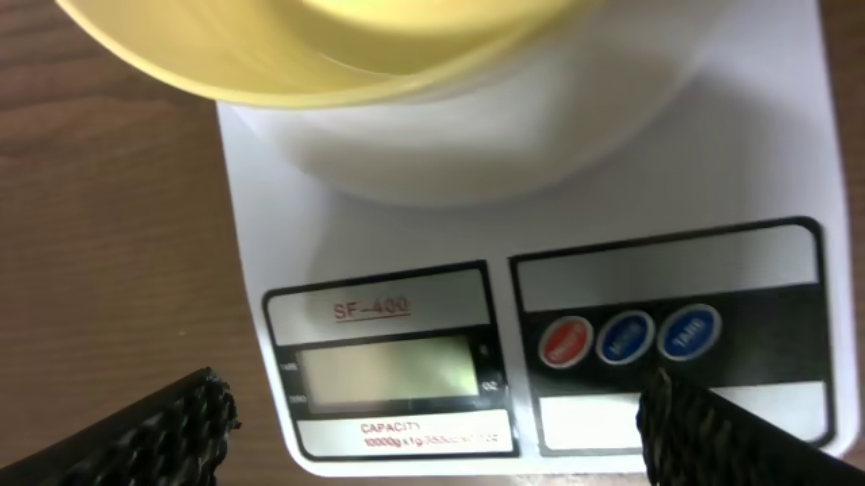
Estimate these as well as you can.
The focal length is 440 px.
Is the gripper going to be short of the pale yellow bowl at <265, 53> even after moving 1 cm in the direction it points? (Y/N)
Y
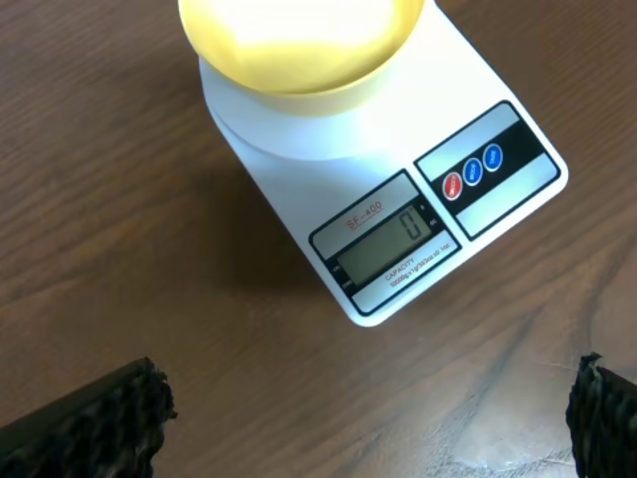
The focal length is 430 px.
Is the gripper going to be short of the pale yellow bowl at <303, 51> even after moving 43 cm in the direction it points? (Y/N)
N
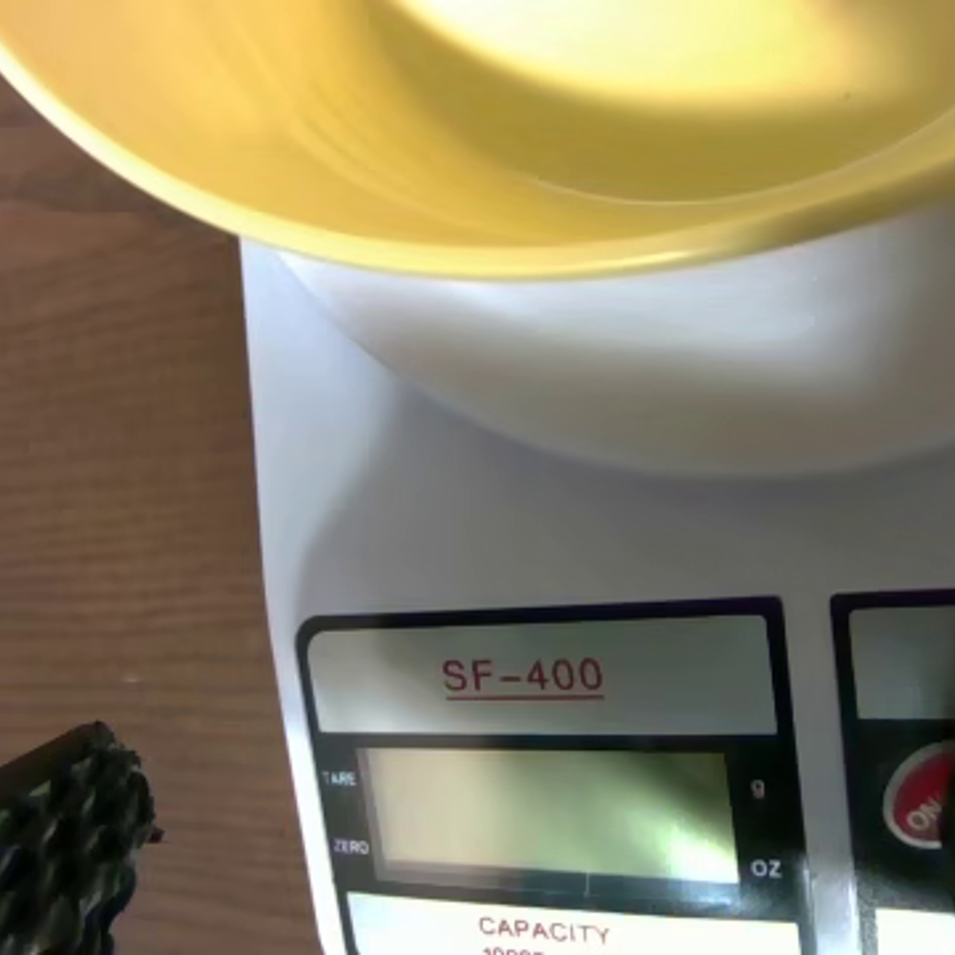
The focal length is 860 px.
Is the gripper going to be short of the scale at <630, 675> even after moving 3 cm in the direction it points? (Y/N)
N
